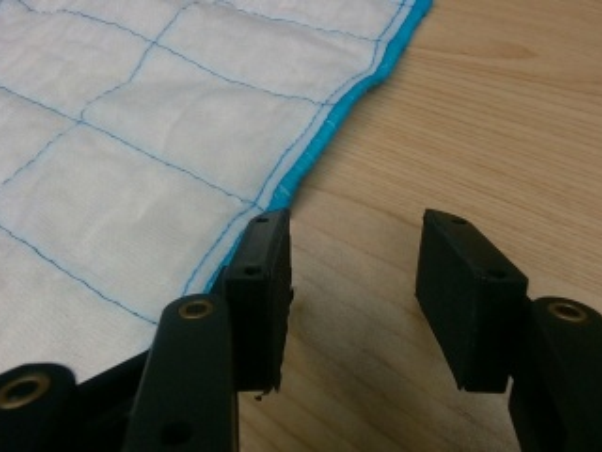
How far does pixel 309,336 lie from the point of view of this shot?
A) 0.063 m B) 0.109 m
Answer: B
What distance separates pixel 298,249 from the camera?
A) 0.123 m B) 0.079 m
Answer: A
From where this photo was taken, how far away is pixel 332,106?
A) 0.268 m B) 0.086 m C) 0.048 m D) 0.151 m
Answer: D
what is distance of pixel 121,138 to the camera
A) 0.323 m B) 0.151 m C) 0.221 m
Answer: B
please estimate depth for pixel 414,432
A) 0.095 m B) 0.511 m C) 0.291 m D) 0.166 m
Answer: A
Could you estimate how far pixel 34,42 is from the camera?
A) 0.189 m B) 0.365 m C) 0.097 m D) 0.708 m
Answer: A
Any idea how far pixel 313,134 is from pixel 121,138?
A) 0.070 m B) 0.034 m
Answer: A
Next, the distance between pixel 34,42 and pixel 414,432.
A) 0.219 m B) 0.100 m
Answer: A
